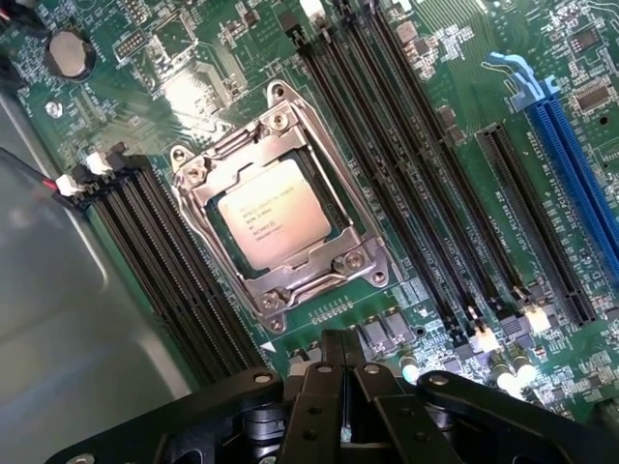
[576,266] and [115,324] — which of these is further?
[115,324]

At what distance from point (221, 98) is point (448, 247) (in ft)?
0.395

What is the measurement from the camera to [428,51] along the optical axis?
153 mm

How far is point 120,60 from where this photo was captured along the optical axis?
0.177 metres

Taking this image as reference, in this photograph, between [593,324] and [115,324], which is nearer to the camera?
[593,324]

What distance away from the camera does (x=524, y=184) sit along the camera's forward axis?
146mm

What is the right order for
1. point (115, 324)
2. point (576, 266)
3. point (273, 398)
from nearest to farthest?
point (273, 398) → point (576, 266) → point (115, 324)

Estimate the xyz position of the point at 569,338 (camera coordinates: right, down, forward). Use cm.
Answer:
(11.4, 4.5, 16.5)

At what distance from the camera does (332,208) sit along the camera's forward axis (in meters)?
0.167

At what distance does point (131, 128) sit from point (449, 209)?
15.2 centimetres

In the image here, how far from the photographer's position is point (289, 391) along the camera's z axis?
0.108 m

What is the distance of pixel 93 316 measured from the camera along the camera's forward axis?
6.94 inches

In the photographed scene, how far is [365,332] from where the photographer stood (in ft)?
0.584

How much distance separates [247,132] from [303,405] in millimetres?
119

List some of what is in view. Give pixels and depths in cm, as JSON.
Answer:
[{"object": "socket", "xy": [273, 223], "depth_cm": 17.1}, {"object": "motherboard", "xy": [435, 87], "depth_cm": 15.5}]

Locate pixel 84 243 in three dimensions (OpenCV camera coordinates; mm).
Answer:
(-113, 3, 191)

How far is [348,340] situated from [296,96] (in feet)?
0.343

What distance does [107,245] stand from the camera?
19.6cm
